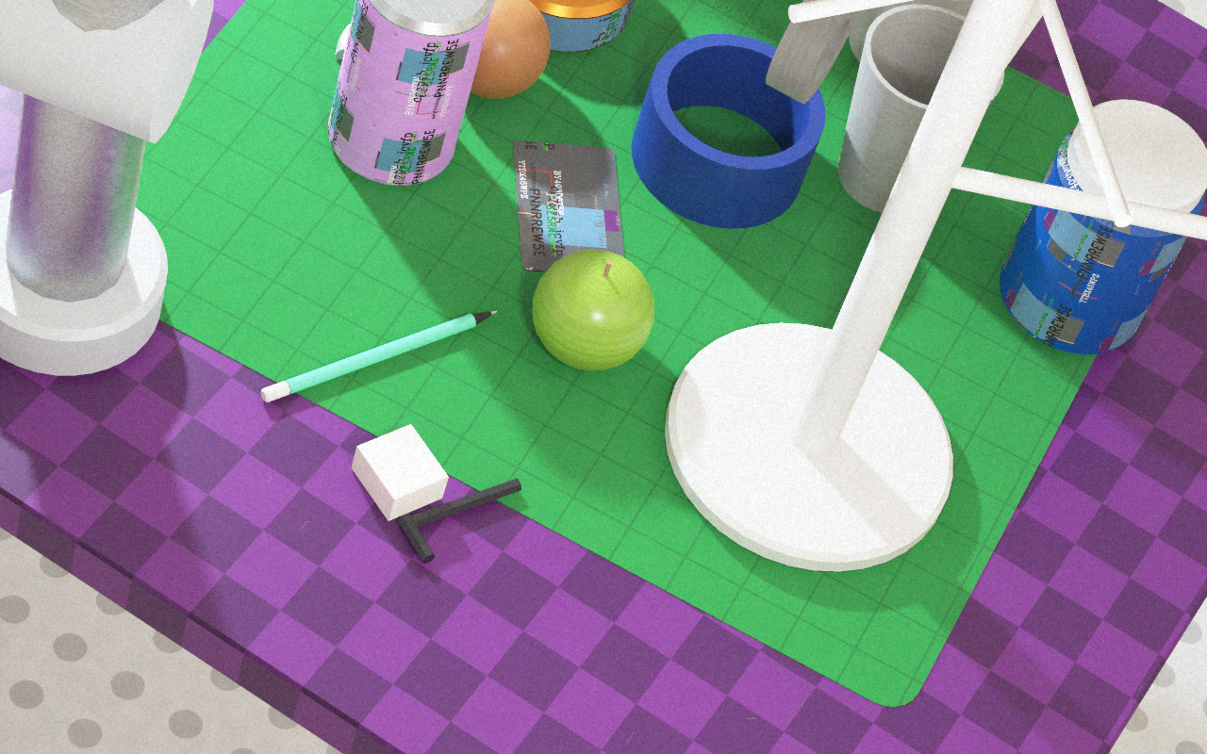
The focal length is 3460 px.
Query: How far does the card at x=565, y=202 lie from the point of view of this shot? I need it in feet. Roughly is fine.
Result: 6ft
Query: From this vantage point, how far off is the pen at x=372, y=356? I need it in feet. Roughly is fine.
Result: 6ft
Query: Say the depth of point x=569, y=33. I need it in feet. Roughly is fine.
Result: 6ft
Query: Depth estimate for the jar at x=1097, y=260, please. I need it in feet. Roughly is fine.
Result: 6ft
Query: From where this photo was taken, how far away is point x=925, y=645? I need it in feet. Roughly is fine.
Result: 5ft
